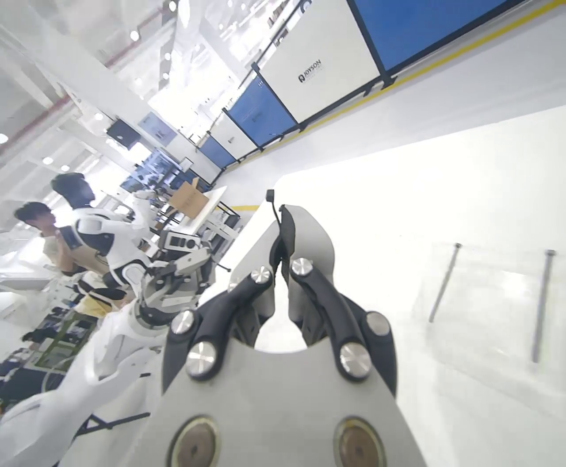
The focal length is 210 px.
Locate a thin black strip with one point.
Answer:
(223, 267)

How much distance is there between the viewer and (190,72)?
5.11 m

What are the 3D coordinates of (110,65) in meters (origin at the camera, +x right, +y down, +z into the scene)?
(-4.169, -3.744, 4.621)

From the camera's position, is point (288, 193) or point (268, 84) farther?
point (268, 84)

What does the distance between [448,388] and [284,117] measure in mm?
3481

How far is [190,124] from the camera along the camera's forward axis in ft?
17.18

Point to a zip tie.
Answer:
(269, 194)

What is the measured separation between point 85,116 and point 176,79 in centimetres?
229.7

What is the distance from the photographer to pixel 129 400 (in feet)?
6.33

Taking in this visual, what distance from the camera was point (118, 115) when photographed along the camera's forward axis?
13.785 feet

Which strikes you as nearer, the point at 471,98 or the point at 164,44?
the point at 471,98

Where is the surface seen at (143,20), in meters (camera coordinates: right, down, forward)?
(-3.377, -4.780, 4.593)

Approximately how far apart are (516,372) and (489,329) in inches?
1.40

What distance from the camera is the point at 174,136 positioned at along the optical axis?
4679 millimetres

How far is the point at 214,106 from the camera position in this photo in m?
5.22

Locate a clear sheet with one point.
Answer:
(487,309)

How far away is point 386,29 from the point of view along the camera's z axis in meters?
1.78

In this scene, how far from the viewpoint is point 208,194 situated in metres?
2.00

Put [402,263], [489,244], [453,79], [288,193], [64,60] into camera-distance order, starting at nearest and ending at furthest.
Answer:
[489,244] → [402,263] → [288,193] → [453,79] → [64,60]

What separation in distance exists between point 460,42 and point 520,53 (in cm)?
65.4
